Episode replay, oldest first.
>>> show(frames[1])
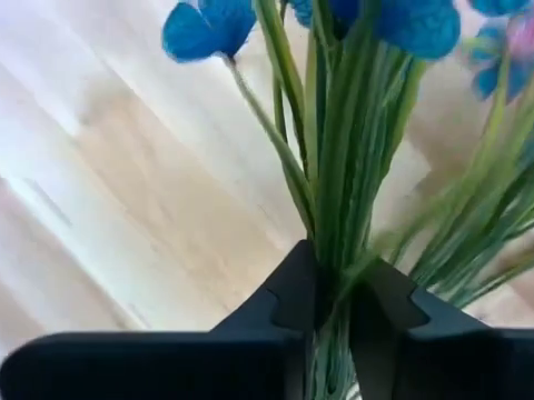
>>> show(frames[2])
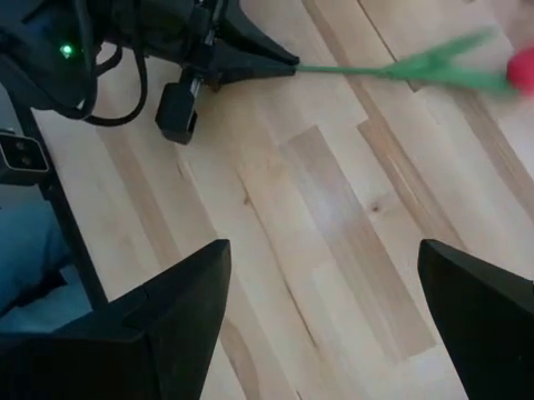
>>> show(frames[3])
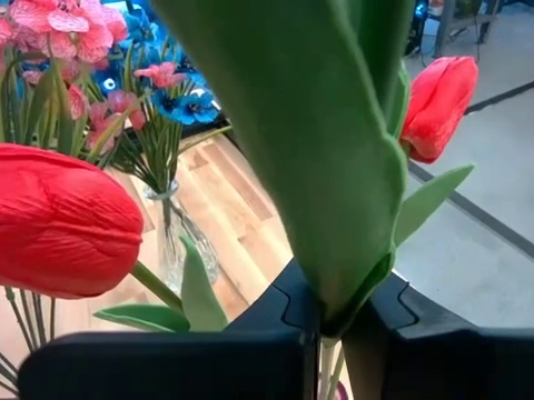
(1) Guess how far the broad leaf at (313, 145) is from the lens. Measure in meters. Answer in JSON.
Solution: {"value_m": 0.060}
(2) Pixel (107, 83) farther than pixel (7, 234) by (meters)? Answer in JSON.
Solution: {"value_m": 0.178}
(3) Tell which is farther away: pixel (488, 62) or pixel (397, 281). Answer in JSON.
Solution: {"value": "pixel (488, 62)"}
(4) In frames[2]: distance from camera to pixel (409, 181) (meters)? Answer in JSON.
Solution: {"value_m": 0.306}
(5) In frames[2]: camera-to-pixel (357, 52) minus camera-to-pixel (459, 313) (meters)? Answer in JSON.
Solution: {"value_m": 0.242}
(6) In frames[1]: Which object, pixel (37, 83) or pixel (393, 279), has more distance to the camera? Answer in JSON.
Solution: {"value": "pixel (37, 83)"}
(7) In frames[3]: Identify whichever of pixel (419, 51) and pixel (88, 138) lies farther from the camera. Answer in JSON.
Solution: {"value": "pixel (419, 51)"}
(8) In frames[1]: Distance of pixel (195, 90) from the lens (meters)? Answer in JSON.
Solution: {"value_m": 0.195}
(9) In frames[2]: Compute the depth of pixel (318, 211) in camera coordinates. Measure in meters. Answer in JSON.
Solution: {"value_m": 0.328}
